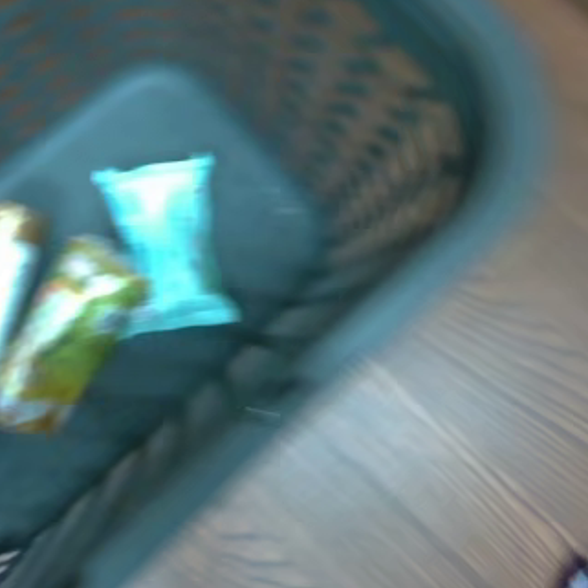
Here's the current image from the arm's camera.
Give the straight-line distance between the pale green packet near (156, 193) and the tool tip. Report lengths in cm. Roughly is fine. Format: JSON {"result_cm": 36}
